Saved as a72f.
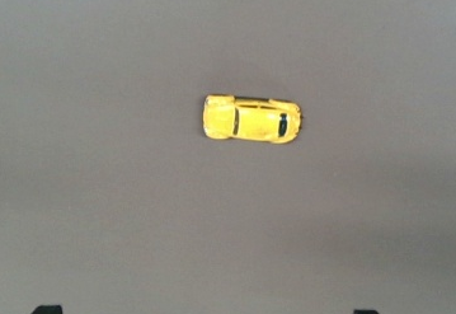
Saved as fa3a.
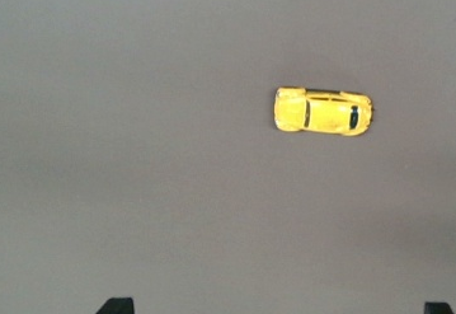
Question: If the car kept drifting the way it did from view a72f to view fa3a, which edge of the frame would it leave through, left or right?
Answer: Right.

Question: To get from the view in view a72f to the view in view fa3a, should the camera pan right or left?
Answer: Left.

